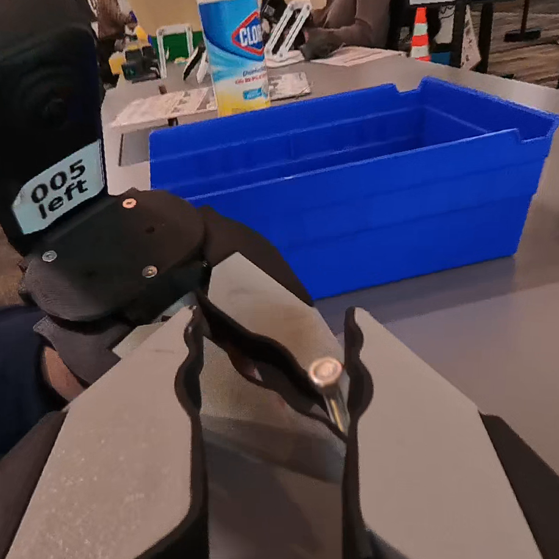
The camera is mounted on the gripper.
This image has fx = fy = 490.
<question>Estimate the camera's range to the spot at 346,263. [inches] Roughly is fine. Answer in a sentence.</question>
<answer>From where the picture was taken, the spot at 346,263 is about 15 inches away.</answer>
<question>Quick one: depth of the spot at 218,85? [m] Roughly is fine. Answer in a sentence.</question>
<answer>The spot at 218,85 appears at a camera distance of 0.77 metres.</answer>
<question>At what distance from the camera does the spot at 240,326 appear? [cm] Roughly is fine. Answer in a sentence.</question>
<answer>In this image, the depth of the spot at 240,326 is roughly 18 centimetres.</answer>
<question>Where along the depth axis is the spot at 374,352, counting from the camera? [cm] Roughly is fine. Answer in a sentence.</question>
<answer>Relative to the camera, the spot at 374,352 sits at a depth of 11 centimetres.</answer>
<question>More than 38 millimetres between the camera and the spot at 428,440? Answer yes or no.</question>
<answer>yes</answer>
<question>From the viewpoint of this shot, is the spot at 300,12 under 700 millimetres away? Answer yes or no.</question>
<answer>no</answer>
